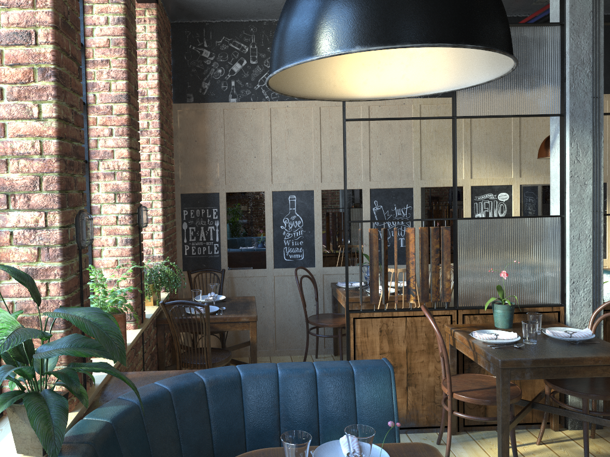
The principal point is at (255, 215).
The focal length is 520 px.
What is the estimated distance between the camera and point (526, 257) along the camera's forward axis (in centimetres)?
349

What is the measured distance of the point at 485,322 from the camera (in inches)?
137

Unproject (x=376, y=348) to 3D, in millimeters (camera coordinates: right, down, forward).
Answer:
(805, 882, 3466)

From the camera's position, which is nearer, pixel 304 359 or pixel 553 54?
pixel 553 54

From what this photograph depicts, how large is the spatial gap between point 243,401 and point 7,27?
1.78 meters

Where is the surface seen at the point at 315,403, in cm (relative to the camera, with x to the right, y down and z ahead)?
(27, 84, 233)

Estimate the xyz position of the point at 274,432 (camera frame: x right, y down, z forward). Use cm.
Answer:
(9, 95, 230)

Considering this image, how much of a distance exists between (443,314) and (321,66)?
257 cm

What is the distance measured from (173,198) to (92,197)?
1.89 meters

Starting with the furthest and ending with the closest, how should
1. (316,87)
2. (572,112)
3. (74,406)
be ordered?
(572,112) → (74,406) → (316,87)

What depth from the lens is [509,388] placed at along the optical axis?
8.97 feet

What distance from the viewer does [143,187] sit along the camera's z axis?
4.35 metres

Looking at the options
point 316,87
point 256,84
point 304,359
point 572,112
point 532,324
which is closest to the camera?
point 316,87

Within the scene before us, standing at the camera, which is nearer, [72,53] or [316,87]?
[316,87]

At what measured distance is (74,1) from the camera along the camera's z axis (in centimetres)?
212

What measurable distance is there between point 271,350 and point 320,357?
0.49 metres

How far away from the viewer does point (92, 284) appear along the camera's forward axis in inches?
100

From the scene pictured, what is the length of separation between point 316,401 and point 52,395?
3.91ft

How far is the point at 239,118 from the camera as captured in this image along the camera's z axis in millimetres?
5139

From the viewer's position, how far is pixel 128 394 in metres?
2.12

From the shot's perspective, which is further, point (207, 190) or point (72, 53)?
point (207, 190)

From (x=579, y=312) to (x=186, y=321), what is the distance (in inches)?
105

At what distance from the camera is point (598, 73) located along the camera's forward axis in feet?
11.1
